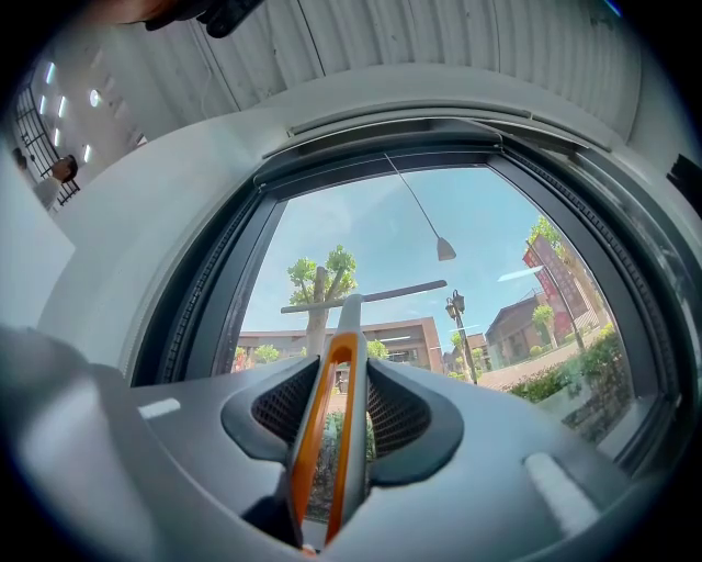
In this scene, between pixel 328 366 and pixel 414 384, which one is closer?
pixel 414 384

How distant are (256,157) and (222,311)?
2.007ft

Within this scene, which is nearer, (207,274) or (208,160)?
(207,274)

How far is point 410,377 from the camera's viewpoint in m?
0.066

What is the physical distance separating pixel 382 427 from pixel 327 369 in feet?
0.152

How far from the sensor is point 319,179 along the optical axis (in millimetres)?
455

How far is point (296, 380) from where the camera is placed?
0.076m

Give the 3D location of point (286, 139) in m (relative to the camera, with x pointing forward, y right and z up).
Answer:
(0.793, -0.355, 0.830)

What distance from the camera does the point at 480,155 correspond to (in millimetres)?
353

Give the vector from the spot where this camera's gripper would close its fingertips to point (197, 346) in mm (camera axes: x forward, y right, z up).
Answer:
(112, -250, -65)

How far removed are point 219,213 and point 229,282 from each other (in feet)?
0.659

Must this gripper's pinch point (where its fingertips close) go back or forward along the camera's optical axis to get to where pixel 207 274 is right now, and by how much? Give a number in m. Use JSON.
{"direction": "forward", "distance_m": 0.168}

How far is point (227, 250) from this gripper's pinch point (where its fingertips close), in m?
0.364

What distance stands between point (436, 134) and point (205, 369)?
0.792 meters

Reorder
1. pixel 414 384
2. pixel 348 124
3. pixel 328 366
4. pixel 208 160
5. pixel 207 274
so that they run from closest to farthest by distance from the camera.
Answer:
pixel 414 384 → pixel 328 366 → pixel 207 274 → pixel 208 160 → pixel 348 124

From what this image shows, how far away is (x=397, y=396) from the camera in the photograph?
2.53 inches

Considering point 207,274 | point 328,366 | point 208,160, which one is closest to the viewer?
point 328,366

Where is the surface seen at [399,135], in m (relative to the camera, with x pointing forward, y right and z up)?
(0.384, 0.157, 0.417)

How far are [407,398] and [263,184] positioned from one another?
2.008 ft

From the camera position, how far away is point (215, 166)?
1.147 ft

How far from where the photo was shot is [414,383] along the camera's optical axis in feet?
0.200

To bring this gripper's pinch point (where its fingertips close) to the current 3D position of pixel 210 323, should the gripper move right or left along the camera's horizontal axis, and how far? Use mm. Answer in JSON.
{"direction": "left", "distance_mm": 248}

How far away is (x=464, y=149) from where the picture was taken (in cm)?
35.2

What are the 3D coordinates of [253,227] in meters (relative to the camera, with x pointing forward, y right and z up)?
(0.417, -0.257, 0.141)

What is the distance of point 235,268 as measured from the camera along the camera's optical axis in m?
0.339

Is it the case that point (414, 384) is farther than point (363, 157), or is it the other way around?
point (363, 157)

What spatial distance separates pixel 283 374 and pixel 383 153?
530 mm
